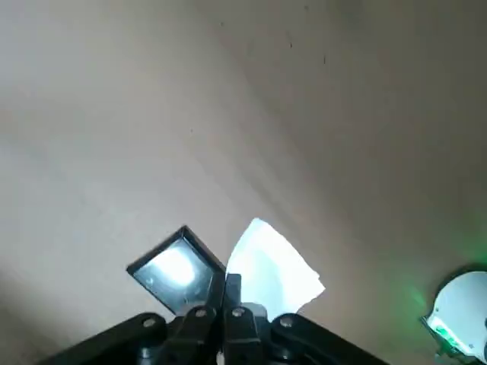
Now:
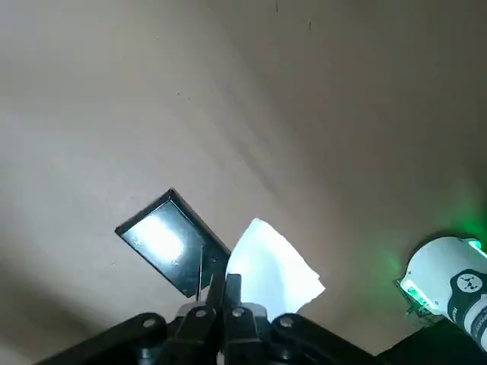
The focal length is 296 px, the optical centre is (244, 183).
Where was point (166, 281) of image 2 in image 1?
hidden
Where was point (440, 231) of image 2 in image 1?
[468, 264]
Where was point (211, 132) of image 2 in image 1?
[224, 168]
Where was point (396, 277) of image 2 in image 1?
[422, 314]
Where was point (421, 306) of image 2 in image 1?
[453, 347]
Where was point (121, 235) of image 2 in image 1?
[133, 274]
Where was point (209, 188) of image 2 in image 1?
[222, 224]
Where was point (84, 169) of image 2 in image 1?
[96, 207]
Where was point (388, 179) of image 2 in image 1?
[409, 211]
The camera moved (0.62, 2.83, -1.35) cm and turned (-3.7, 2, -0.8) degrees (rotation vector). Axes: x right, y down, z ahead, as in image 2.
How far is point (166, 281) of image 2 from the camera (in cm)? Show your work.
Match in image 1: hidden, so can't triangulate
Estimated depth ≈ 59.2 cm
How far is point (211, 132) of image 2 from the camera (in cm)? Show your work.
Match in image 1: (224, 168)
Lens distortion: small
Corrected for the turn = (224, 168) rotated by (3.7, -2, 0.8) degrees = (214, 148)
Disparity in y = 148 − 132 = 16 px
Pixels from centre = 148 − 183 = -35 px
Depth = (focal length × move down − pixels from centre × move ahead) / disparity = (296 × 2.83 − (-35) × (-1.35)) / 16 = (837.68 − 47.25) / 16 = 790.43 / 16 = 49.4 cm
